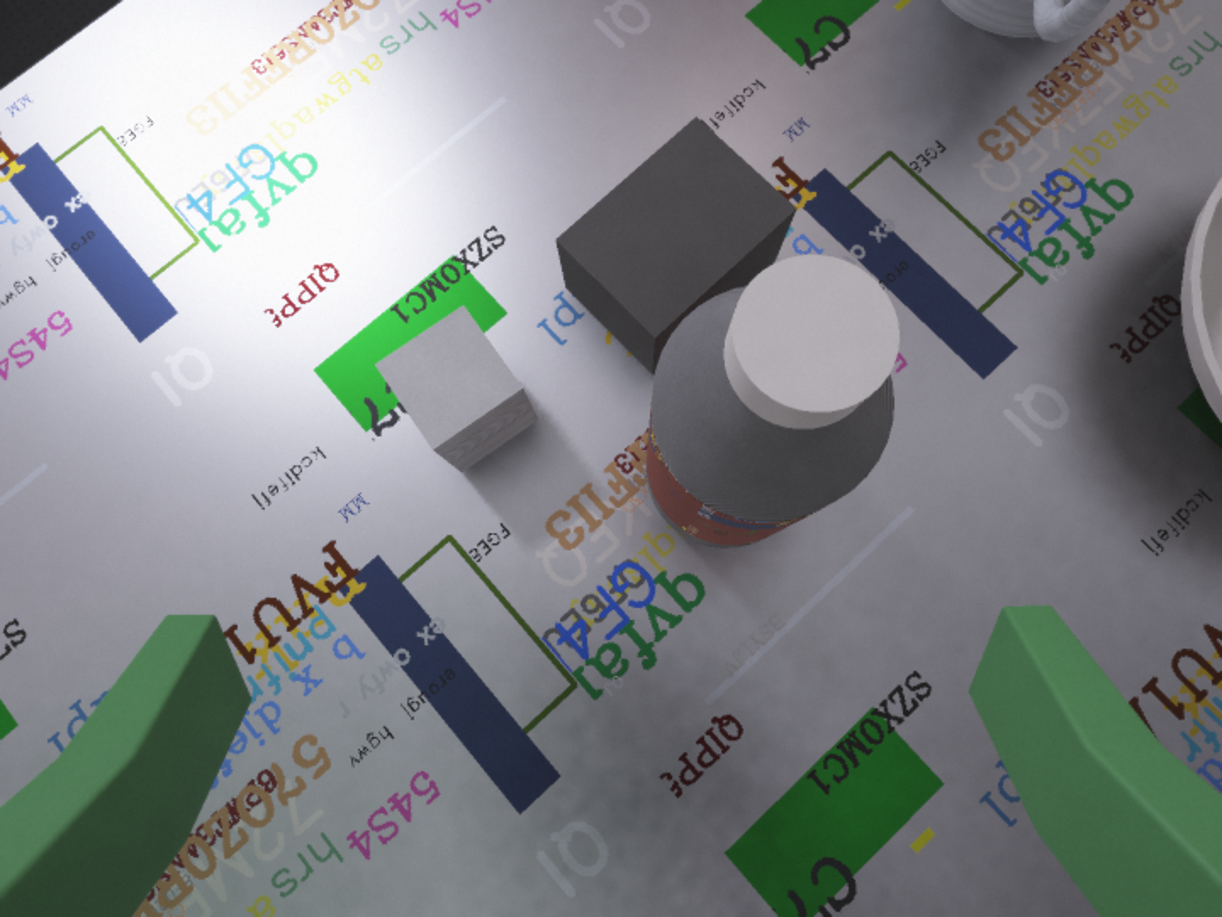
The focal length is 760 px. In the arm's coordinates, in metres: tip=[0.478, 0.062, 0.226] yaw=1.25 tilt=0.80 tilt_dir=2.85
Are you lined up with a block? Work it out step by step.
Block: at (457, 389)
Spot straight below the gripper: (623, 626)
Gap right in the image ≈ -0.051 m
Gap up in the image ≈ 0.075 m
Image right, in the arm's axes = (cos(yaw), sin(yaw)) = (cos(1.25), sin(1.25)) = (0.315, 0.949)
Image up, in the arm's axes = (-sin(yaw), cos(yaw)) = (-0.949, 0.315)
Move = gap right · image right + gap up · image up = -0.051 · (0.315, 0.949) + 0.075 · (-0.949, 0.315) = (-0.087, -0.025) m
New position = tip + move = (0.478, 0.062) + (-0.087, -0.025) = (0.391, 0.037) m
Length of the move = √((-0.087)² + (-0.025)²) = 0.091 m
Lined up (within 0.02 m)? 0.091 ≥ 0.02, so no
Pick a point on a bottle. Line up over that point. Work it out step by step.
Bottle: at (771, 401)
Spot straight below the gripper: (623, 626)
Gap right in the image ≈ 0.028 m
Gap up in the image ≈ 0.042 m
Image right, in the arm's axes = (cos(yaw), sin(yaw)) = (cos(1.25), sin(1.25)) = (0.315, 0.949)
Image up, in the arm's axes = (-sin(yaw), cos(yaw)) = (-0.949, 0.315)
Move = gap right · image right + gap up · image up = 0.028 · (0.315, 0.949) + 0.042 · (-0.949, 0.315) = (-0.031, 0.040) m
New position = tip + move = (0.478, 0.062) + (-0.031, 0.040) = (0.447, 0.102) m
Length of the move = √((-0.031)² + 0.040²) = 0.051 m
Lined up before the move (within 0.02 m)? 0.051 ≥ 0.02, so no
